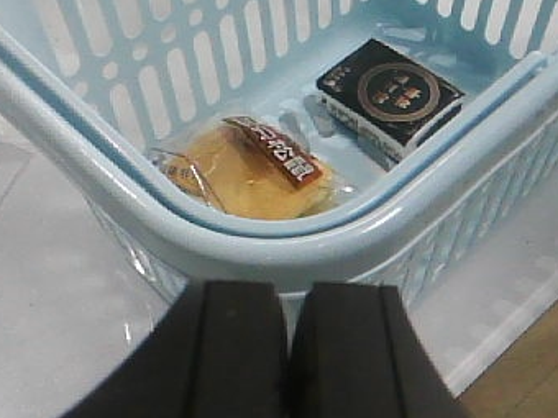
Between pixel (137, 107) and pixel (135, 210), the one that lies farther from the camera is pixel (137, 107).
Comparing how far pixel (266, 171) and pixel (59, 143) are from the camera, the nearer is pixel (59, 143).
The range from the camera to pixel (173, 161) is 41.9 centimeters.
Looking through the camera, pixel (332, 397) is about 8.8 centimeters away.
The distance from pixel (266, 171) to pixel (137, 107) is 8.4 centimeters.
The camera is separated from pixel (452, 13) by 50.9 centimeters.
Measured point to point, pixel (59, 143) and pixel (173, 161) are 16.0 centimeters apart.
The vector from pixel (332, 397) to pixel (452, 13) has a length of 45.8 centimeters.
